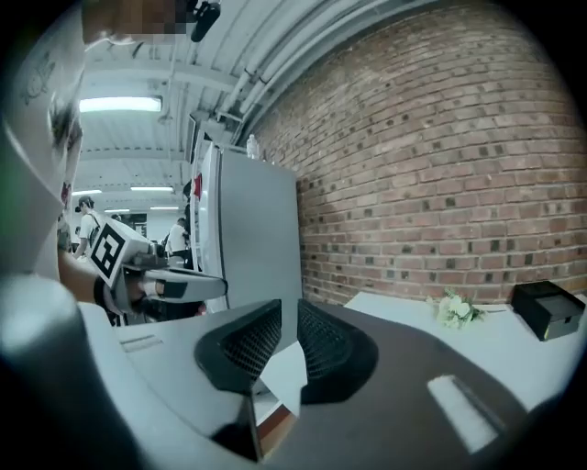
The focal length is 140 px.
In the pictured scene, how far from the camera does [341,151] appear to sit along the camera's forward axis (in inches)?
27.65

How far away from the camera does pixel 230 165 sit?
0.62m

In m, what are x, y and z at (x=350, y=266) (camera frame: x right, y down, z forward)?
(0.325, 0.179, 0.711)

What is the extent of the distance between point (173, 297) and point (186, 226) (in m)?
1.79

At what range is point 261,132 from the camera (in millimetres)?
1399

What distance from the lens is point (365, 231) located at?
2.110 feet

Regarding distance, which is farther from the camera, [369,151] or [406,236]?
[369,151]

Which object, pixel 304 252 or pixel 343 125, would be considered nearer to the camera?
pixel 343 125

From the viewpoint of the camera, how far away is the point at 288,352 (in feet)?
1.06

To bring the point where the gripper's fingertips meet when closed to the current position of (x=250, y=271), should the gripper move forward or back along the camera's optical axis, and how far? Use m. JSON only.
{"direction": "forward", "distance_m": 0.572}

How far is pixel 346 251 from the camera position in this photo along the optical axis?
2.397 feet

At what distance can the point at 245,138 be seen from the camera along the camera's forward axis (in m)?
1.76

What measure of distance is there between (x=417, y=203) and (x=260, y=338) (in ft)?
2.27

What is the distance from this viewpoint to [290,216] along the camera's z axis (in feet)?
2.86

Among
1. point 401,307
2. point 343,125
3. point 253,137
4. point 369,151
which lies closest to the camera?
point 401,307

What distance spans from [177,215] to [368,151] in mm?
5276

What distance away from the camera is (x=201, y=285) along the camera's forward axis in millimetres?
146

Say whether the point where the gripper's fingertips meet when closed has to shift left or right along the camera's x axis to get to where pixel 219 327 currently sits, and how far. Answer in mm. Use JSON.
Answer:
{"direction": "left", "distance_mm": 27}

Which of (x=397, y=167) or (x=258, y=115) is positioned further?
(x=258, y=115)

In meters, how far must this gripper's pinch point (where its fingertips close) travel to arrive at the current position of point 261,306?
0.02

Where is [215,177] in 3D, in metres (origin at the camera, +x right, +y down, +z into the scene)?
(-0.350, -0.261, 0.572)

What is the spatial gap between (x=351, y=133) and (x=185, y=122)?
2537 millimetres

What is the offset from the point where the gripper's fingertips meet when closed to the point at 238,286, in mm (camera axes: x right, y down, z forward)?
(-250, 207, 525)

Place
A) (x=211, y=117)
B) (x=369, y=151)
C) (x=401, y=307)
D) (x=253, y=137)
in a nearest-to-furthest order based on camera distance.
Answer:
(x=401, y=307), (x=369, y=151), (x=253, y=137), (x=211, y=117)

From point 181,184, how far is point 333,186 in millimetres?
4711

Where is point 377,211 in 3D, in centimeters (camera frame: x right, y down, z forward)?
(40.8, -10.6, 59.1)

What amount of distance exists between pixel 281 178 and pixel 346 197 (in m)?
0.41
